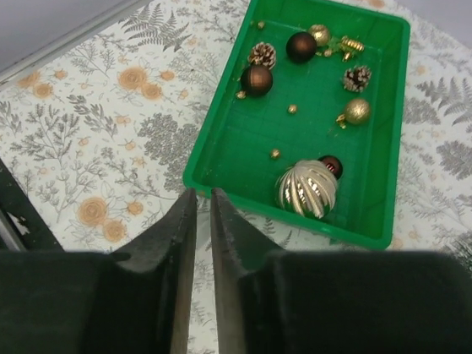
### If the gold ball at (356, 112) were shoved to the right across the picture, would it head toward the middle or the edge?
The edge.

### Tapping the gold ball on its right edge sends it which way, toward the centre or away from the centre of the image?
Toward the centre.

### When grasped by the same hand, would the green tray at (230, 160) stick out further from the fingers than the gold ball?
Yes.

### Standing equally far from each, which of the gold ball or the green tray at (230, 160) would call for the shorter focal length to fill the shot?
The green tray.

